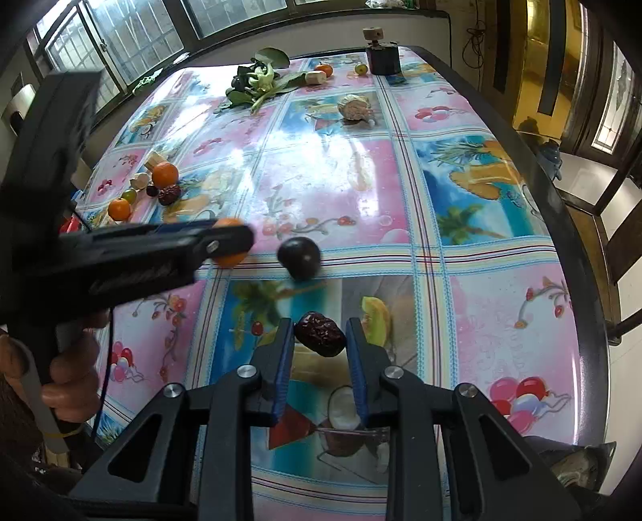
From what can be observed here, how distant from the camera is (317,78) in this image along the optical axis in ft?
1.056

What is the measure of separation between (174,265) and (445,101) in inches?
13.11

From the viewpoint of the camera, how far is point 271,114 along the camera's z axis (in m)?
0.299

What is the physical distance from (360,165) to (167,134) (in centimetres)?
43.0

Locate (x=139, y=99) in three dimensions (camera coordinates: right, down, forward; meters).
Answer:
(-1.138, -1.056, 0.993)

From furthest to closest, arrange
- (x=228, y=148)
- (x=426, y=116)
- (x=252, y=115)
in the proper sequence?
(x=252, y=115) → (x=228, y=148) → (x=426, y=116)

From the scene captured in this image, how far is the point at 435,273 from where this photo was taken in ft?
0.460

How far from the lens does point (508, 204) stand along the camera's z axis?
0.473ft

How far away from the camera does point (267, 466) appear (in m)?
0.103

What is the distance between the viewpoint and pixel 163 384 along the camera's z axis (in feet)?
0.465

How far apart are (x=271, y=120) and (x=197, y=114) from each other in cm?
23.9

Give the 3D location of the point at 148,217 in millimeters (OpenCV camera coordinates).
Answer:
(-207, -57, 247)

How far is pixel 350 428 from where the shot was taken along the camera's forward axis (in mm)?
108

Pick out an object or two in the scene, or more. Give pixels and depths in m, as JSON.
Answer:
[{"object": "desk", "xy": [461, 209], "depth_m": 0.157}, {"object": "pale knobbly root", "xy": [353, 106], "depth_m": 0.229}, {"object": "dark round fruit", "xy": [299, 257], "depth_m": 0.146}, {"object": "dark jar", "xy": [382, 57], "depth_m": 0.291}, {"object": "wrinkled red date", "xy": [319, 333], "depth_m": 0.115}]

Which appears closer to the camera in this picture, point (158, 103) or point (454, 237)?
point (454, 237)

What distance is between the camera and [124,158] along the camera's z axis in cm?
36.7

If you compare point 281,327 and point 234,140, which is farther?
point 234,140
